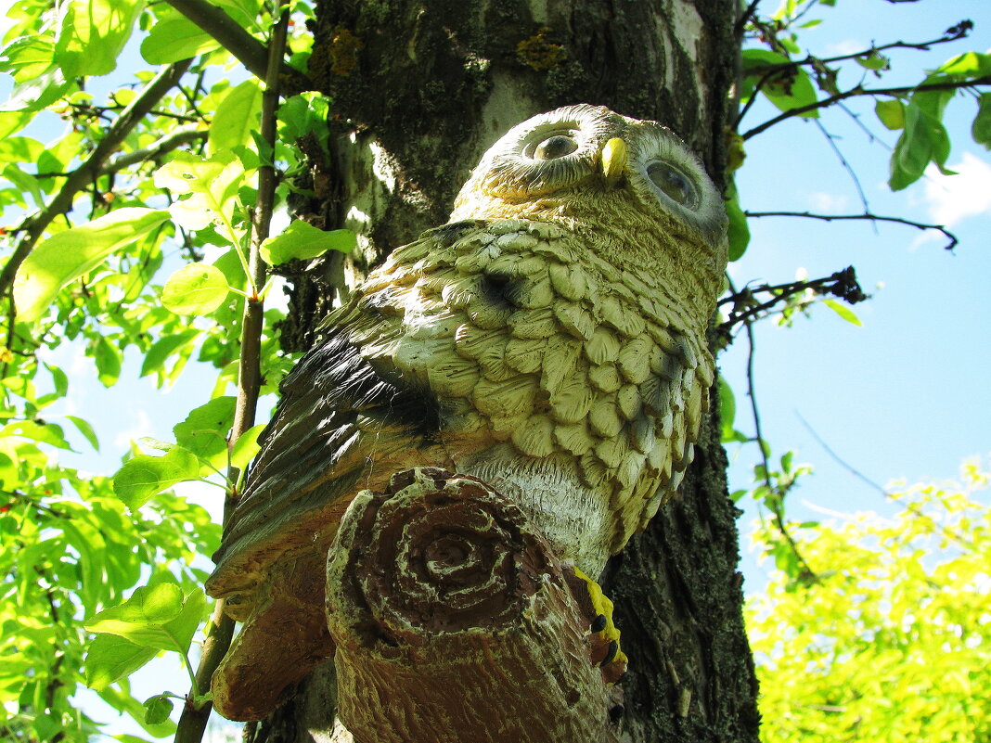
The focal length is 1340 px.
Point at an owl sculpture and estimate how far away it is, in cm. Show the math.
Location: (495, 373)
Endpoints: (217, 685), (702, 170)
Apparent size = √((702 − 217)² + (685 − 170)²) = 707 px
Real size ≈ 28.3 cm
Distance from the camera = focal length × real size ÷ apparent size = 1340 × 28.3 ÷ 707 = 53.6 cm
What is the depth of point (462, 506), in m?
0.431
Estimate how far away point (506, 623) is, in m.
0.418
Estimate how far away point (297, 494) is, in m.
0.504
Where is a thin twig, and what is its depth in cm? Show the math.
Location: (764, 456)
Endpoints: (744, 322), (804, 576)
Apparent size = √((804 − 744)² + (576 − 322)²) = 261 px
Real size ≈ 18.1 cm
Distance from the camera = focal length × real size ÷ apparent size = 1340 × 18.1 ÷ 261 = 92.9 cm
